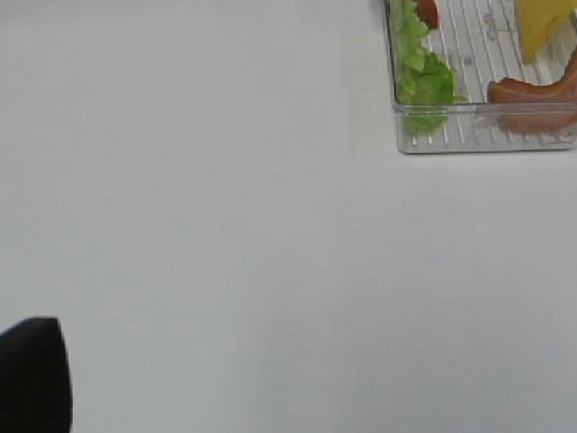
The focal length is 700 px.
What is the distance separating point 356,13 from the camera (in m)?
0.564

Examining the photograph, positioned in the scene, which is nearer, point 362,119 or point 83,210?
point 83,210

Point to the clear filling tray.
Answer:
(497, 136)

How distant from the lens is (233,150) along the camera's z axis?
1.576 ft

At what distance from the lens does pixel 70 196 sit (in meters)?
0.463

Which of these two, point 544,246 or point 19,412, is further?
point 544,246

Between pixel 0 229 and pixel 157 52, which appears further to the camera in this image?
pixel 157 52

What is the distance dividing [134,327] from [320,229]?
0.401ft

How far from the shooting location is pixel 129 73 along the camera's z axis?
0.533 meters

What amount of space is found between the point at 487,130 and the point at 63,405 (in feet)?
1.253

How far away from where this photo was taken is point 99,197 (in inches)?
18.13

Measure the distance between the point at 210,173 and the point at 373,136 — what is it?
0.114m

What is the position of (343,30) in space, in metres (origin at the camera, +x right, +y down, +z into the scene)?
(0.044, -0.148, 0.553)

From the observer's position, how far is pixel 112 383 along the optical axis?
0.382 meters

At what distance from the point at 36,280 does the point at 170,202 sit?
0.295ft

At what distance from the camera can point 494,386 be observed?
368 mm

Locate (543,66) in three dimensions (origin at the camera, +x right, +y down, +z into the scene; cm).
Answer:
(19.1, -11.2, 51.4)

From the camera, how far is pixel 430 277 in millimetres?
411
